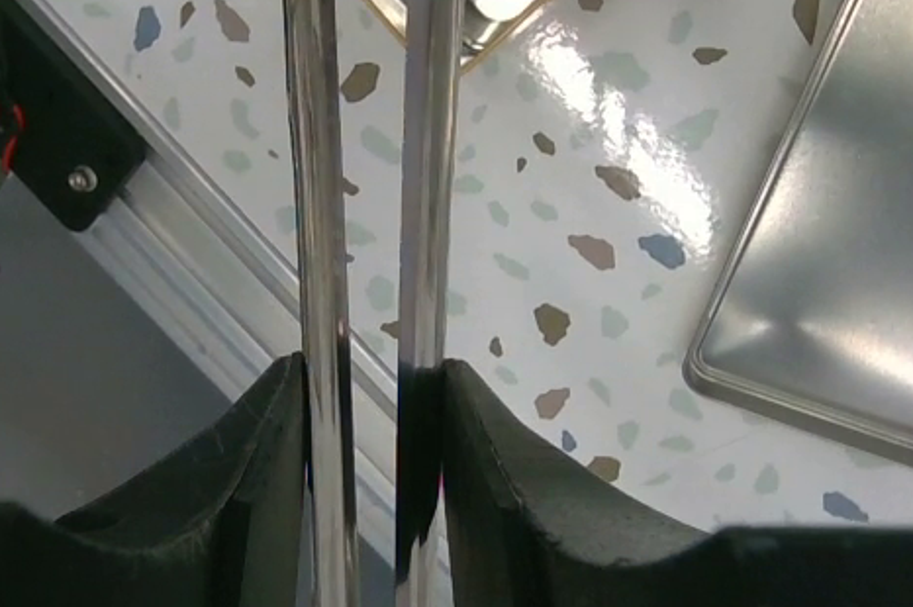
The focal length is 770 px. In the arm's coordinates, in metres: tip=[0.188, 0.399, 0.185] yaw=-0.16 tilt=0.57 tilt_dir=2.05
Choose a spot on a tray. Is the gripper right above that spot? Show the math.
Tray: at (847, 326)
Where the gripper would land: (541, 153)
Error right in the picture ≈ 0.117 m
Error up in the picture ≈ -0.053 m
Picture right, in the arm's axes = (cos(yaw), sin(yaw)) = (cos(-0.16), sin(-0.16)) = (0.987, -0.159)
Picture up, in the arm's axes = (-sin(yaw), cos(yaw)) = (0.159, 0.987)
Move = error right × picture right + error up × picture up = 0.117 × (0.987, -0.159) + (-0.053) × (0.159, 0.987) = (0.107, -0.071) m
New position = tip + move = (0.188, 0.399) + (0.107, -0.071) = (0.295, 0.328) m
Distance to move = √(0.107² + (-0.071)²) = 0.128 m
Lined up (within 0.02 m)? 0.128 ≥ 0.02, so no
